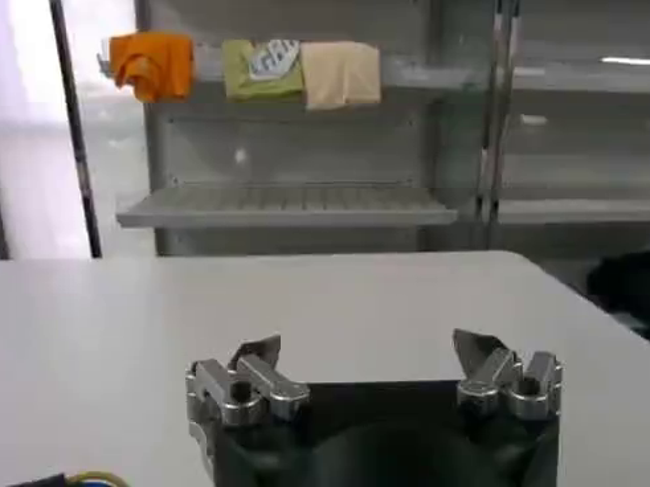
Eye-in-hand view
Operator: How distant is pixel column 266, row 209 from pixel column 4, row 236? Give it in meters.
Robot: Best guess: 1.24 meters.
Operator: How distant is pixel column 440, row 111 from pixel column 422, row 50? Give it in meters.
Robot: Best guess: 0.22 meters.
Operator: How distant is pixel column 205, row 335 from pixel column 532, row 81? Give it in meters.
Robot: Best guess: 1.04 meters.
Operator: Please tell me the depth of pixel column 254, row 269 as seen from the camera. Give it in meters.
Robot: Around 0.60 meters.
